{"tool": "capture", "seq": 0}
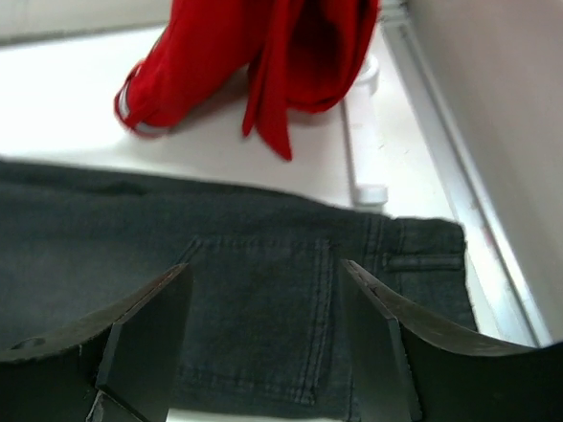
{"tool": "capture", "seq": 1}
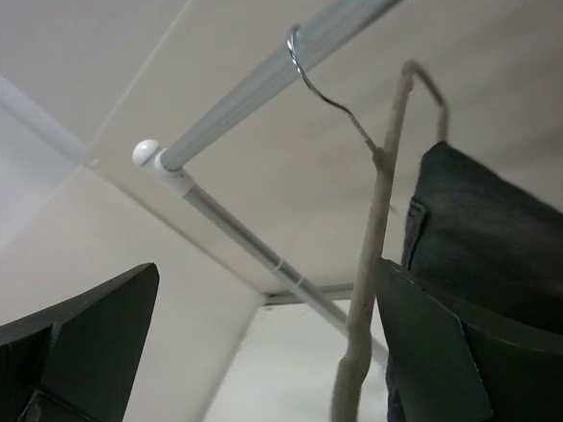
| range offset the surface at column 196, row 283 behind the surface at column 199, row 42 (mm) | 433 |
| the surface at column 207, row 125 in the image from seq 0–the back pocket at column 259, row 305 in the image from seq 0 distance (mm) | 240 |
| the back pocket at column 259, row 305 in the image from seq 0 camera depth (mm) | 295 |
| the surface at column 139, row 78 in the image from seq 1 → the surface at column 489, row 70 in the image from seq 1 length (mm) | 492 |
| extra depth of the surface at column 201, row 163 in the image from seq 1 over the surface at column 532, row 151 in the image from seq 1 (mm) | 286 |
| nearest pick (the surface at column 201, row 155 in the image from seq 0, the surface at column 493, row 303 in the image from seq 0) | surface at column 493, row 303 in the image from seq 0 |
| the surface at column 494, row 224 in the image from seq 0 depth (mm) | 367 |
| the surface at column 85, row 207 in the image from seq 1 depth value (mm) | 831 |
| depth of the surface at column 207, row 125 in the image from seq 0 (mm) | 445 |
